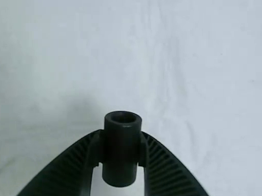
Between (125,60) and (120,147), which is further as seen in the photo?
(125,60)

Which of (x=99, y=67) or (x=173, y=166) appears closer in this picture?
(x=173, y=166)

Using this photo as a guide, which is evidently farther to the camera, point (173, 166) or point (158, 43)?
point (158, 43)

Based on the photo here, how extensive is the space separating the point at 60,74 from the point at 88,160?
0.265 ft

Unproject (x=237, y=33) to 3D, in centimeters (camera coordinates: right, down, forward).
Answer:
(7.7, -4.7, 17.0)

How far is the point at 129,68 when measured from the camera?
0.545ft

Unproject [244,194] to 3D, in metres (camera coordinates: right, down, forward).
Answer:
(0.075, 0.064, 0.152)

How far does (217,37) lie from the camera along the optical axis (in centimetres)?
17.0

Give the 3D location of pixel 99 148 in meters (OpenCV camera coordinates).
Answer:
(-0.017, 0.027, 0.122)

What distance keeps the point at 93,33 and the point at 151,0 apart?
50 mm

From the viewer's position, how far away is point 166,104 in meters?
0.162

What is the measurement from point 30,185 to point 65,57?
10.3 centimetres

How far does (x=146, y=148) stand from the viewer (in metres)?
0.117

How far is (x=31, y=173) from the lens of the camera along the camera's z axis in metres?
0.154

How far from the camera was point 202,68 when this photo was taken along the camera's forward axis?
0.544 ft

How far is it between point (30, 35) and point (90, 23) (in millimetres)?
45

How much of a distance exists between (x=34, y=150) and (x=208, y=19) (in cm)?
15.5

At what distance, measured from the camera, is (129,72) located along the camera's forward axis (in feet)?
0.544

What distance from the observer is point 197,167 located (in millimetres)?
154

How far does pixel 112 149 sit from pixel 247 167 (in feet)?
0.312

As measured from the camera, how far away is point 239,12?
6.79 inches
